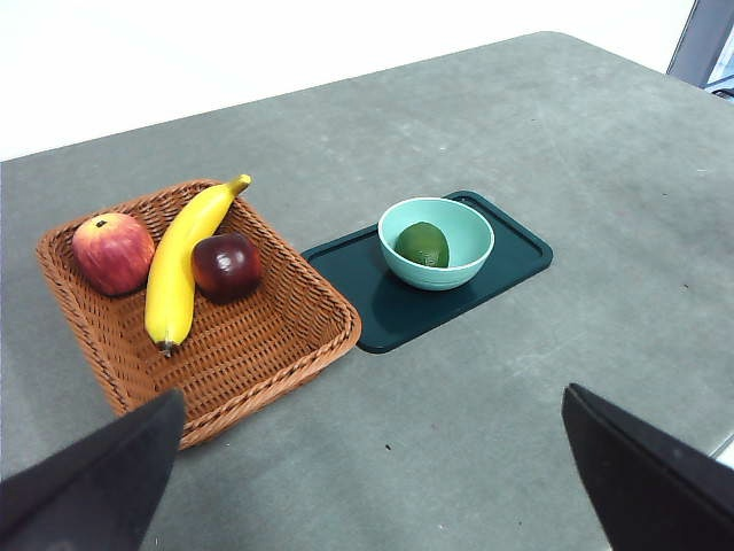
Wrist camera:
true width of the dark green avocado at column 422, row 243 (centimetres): 5.4
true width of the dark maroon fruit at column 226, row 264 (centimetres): 6.2
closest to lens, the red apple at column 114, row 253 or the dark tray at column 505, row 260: red apple
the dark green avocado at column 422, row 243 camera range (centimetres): 54.3
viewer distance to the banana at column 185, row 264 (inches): 19.6
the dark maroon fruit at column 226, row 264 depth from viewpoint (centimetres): 48.1
